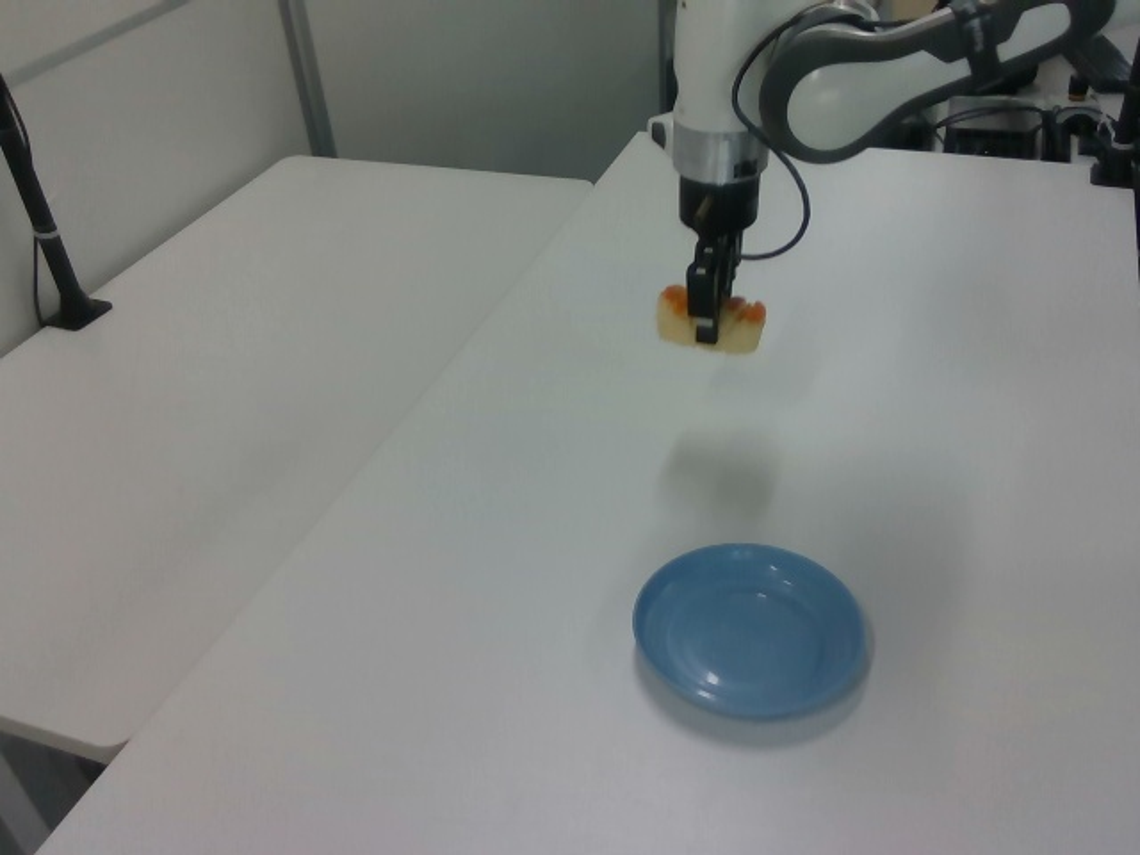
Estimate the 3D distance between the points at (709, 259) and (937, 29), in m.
0.292
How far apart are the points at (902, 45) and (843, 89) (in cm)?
5.1
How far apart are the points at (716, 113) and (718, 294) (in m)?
0.184
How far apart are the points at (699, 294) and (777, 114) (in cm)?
21.5
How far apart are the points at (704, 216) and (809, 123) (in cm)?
18.3
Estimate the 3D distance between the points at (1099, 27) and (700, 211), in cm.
34.9
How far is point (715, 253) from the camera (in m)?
1.017
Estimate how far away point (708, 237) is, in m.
1.011
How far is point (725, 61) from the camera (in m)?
0.900
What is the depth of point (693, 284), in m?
1.013
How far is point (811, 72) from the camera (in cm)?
81.8
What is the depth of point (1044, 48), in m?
0.801
